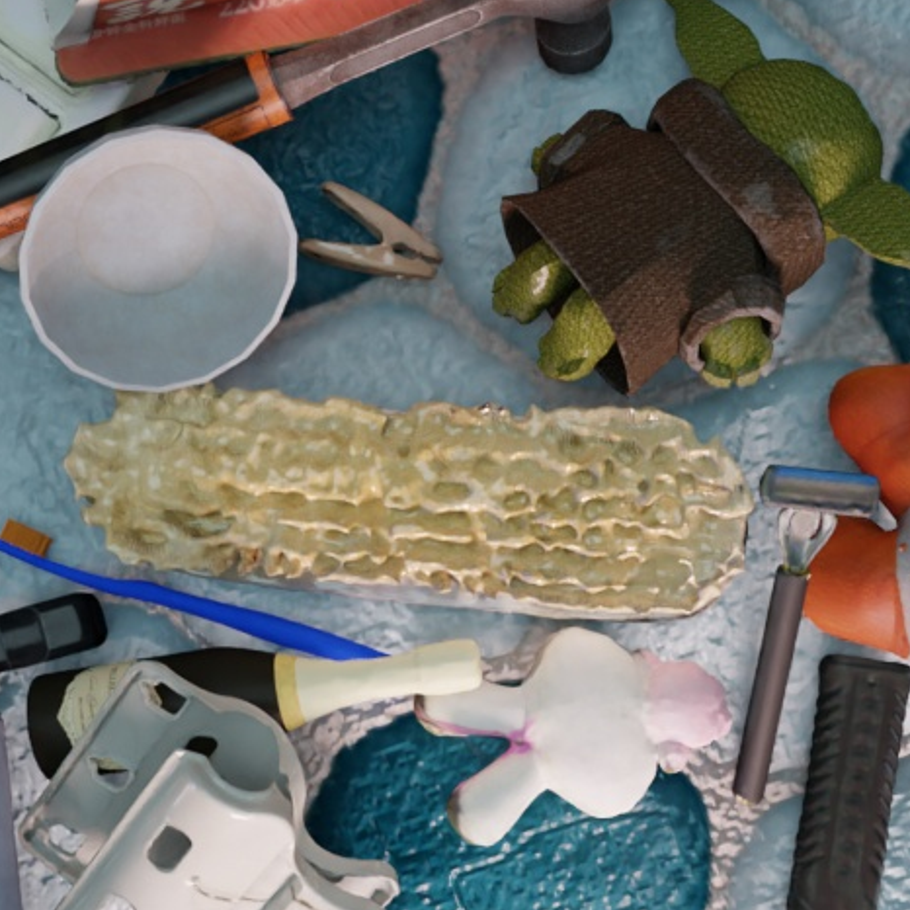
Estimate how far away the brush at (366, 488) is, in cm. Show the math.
Opposite edges: (66, 475), (752, 509)
Actual span across the line of sight ≈ 27.7 cm
Span in pixels = sqrt((752 - 66)^2 + (509 - 475)^2) = 687 px
Focal length ≈ 1790 px
Depth = focal length * actual span / span in pixels = 1790 * 27.7 / 687 = 72.2 cm
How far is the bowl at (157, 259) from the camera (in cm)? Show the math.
Opposite edges: (18, 257), (298, 257)
Actual span across the line of sight ≈ 10.8 cm
Span in pixels = 298 - 18 = 280 px
Depth = focal length * actual span / span in pixels = 1790 * 10.8 / 280 = 69.0 cm
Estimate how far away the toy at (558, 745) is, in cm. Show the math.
Opposite edges: (447, 805), (731, 715)
Actual span across the line of sight ≈ 12.0 cm
Span in pixels = sqrt((731 - 447)^2 + (805 - 715)^2) = 298 px
Depth = focal length * actual span / span in pixels = 1790 * 12.0 / 298 = 72.1 cm
